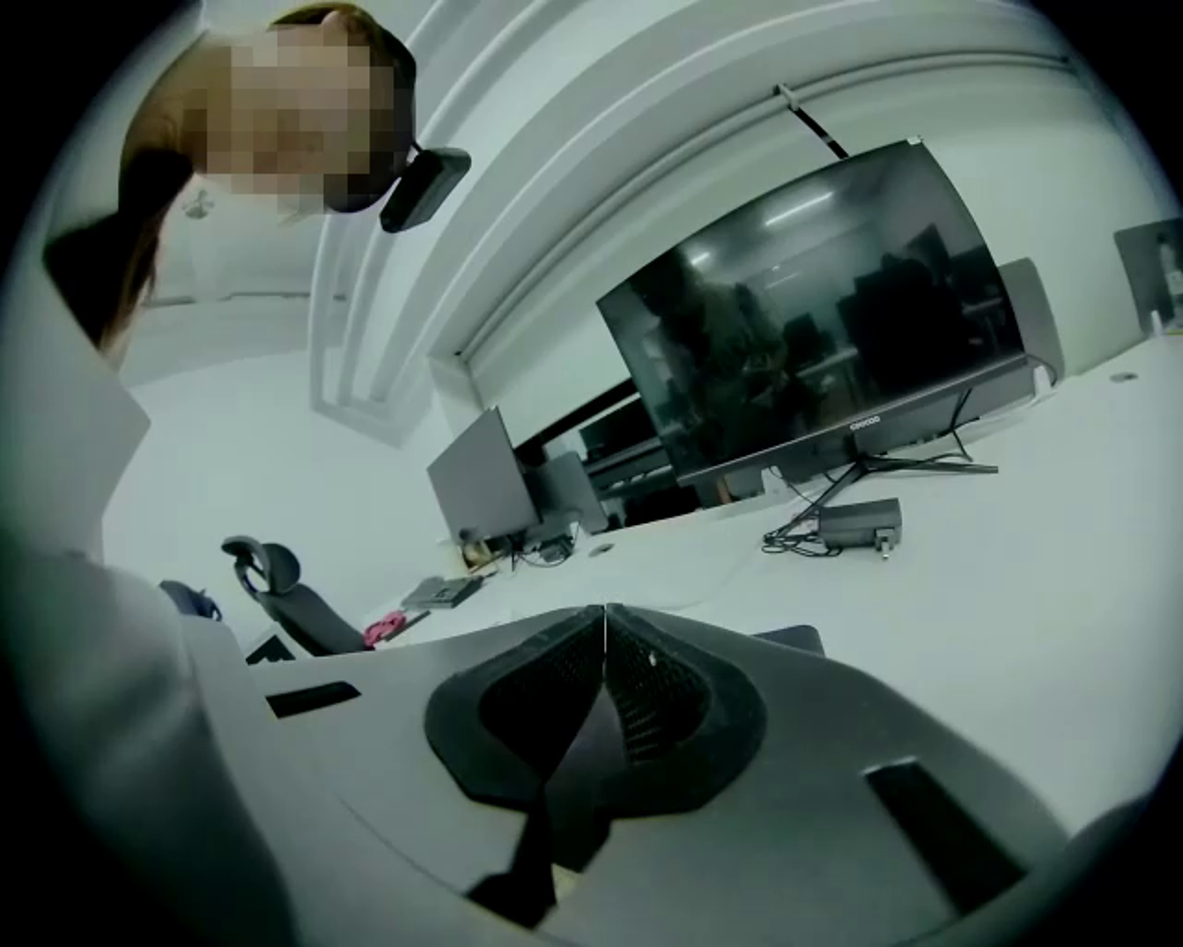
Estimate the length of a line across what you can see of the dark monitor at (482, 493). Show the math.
Physical span ~ 35.0 cm
Edge pixels: (461, 435), (499, 536)
Apparent span = sqrt((499 - 461)**2 + (536 - 435)**2) = 108 px
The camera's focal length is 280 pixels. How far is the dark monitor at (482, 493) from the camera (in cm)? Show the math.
Distance from the camera = focal length * physical span / apparent span = 280 * 35.0 / 108 = 90.7 cm
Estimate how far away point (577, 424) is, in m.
1.162
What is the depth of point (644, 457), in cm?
101.5
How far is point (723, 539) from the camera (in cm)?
43.5
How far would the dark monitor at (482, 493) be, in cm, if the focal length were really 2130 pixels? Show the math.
Distance from the camera = focal length * physical span / apparent span = 2130 * 35.0 / 108 = 690.3 cm
